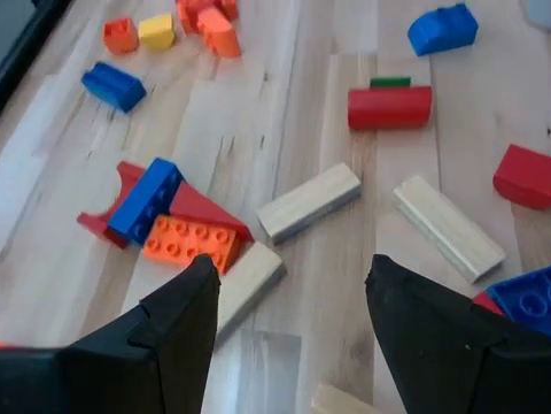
Query: Distance of the surface at x=299, y=306 from the lens? I need it in m. Reply in plain English.
Result: The estimated depth of the surface at x=299, y=306 from the camera is 0.245 metres.
Query: Estimate depth: the surface at x=257, y=68. I need it in m. Reply in plain English.
Result: The surface at x=257, y=68 lies at roughly 0.368 metres from the camera.
Query: Estimate the distance between the camera and the surface at x=263, y=156. I need it in m. Reply in plain English.
Result: From the look of it, the surface at x=263, y=156 is 0.312 metres from the camera.
Query: How long would a straight line from the surface at x=92, y=139 to the surface at x=257, y=68 be? I need it in m. Reply in plain English.
Result: The surface at x=92, y=139 and the surface at x=257, y=68 are 0.178 metres apart.
